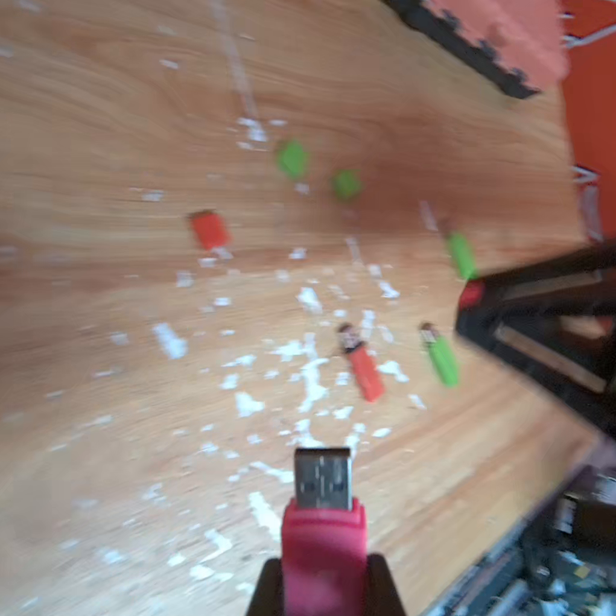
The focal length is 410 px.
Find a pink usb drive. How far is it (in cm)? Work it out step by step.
Location: (324, 521)
Endpoints: (282, 565), (365, 565)
Size in the image = 365 − 282 = 83 px
Real size ≈ 1.7 cm
Distance = focal length × real size ÷ size in the image = 410 × 1.7 ÷ 83 = 8.4 cm
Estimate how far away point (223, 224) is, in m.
0.245
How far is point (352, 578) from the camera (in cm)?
8.5
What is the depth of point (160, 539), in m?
0.204
